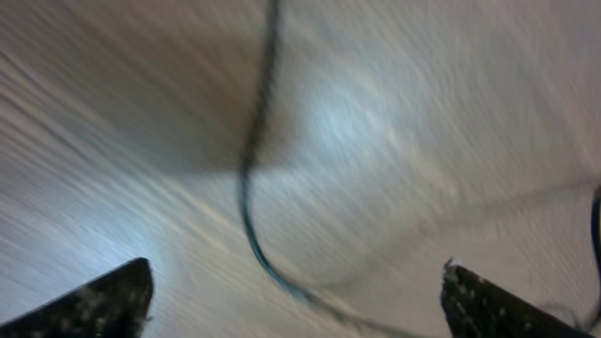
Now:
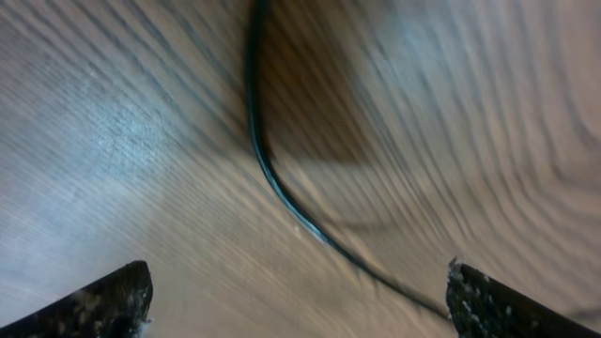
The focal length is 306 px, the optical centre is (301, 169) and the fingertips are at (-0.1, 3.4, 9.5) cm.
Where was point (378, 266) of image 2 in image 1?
[357, 313]
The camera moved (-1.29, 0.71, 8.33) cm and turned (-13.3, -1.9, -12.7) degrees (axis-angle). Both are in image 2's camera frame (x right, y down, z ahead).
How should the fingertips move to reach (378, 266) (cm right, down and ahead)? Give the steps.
Match in image 1: (357, 313)
Lens distortion: small
Corrected for the turn = (357, 313) rotated by (13.3, 1.9, 12.7) degrees = (339, 243)
Disparity in x = 339 - 378 = -39 px
Pixels from centre = 339 - 301 = 38 px
Depth = (focal length · move right - pixels from centre · move ahead) / disparity = (306 · (-1.29) - 38 · 8.33) / (-39) = (-394.74 - 316.54) / (-39) = -711.28 / (-39) = 18.2 cm
Right of the camera = (x - centre x) · depth / focal length = (378 - 301) · 18.2 / 306 = 4.6 cm
Down from the camera = (y - centre y) · depth / focal length = (266 - 169) · 18.2 / 306 = 5.8 cm
Offset = (right, down, depth) - fingertips = (4.6, 5.8, 18.2) - (-0.1, 3.4, 9.5) = (4.7, 2.4, 8.7) cm
Would closing now pinch that exact spot? no
